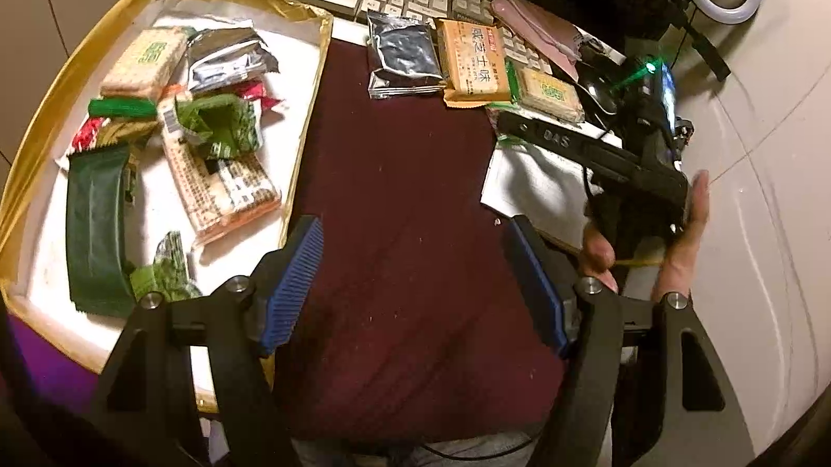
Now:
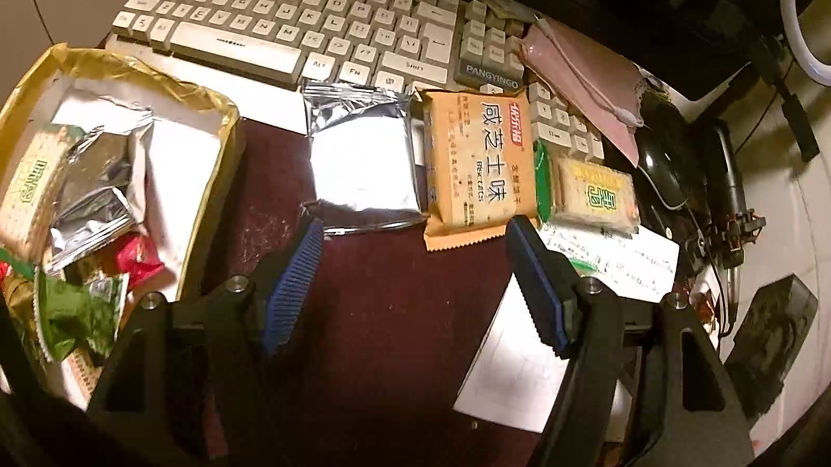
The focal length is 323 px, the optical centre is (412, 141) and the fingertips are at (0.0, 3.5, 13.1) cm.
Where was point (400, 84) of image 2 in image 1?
[420, 18]
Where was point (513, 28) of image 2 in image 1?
out of view
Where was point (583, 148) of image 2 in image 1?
[536, 66]
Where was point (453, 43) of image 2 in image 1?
[448, 1]
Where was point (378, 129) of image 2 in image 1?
[414, 36]
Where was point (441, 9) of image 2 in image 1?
out of view
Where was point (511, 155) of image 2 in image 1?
[491, 57]
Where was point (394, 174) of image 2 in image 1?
[426, 58]
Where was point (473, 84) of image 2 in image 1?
[464, 20]
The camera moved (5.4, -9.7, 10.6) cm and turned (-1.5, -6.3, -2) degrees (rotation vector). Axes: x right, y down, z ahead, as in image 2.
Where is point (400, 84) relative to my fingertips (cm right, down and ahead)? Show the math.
Match in image 1: (420, 18)
Lens distortion: too large to triangulate
Depth: about 20.0 cm
Right of the camera = (x - centre x) * depth / focal length = (400 - 412) * 20.0 / 323 = -0.7 cm
Down from the camera = (y - centre y) * depth / focal length = (84 - 141) * 20.0 / 323 = -3.5 cm
From the fingertips = (right, down, depth) - fingertips = (-0.7, -3.5, 20.0) - (0.0, 3.5, 13.1) = (-0.7, -7.0, 6.9) cm
Is that point where the fingertips would close? no
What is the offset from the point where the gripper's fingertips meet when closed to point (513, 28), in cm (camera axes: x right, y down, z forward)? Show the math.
Match in image 1: out of view, so can't triangulate
Depth: about 25.2 cm
Right of the camera: about 8.5 cm
Down from the camera: about -9.5 cm
From the fingertips = (right, down, depth) - fingertips = (8.5, -9.5, 25.2) - (0.0, 3.5, 13.1) = (8.5, -13.0, 12.1) cm
Is that point where the fingertips would close? no
